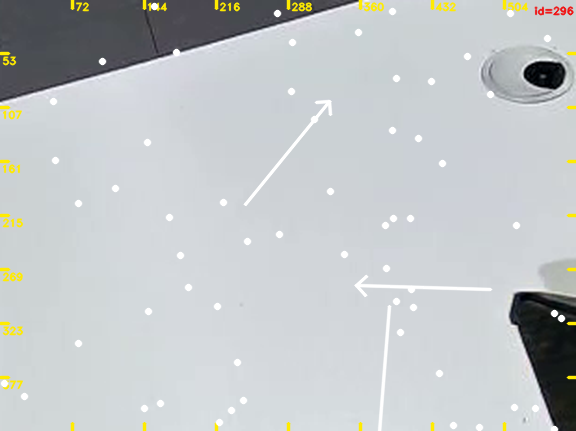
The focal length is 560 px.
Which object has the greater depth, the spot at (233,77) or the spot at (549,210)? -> spot at (233,77)
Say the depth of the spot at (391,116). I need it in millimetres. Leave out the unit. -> 404
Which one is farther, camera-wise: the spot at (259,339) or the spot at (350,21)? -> spot at (350,21)
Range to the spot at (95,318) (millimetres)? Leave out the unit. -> 319
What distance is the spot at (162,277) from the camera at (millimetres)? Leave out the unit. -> 333
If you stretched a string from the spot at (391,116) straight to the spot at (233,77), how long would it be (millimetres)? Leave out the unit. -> 129
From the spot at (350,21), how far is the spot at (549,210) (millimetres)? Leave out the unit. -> 233
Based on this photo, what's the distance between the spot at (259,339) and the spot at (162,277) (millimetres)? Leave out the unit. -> 75
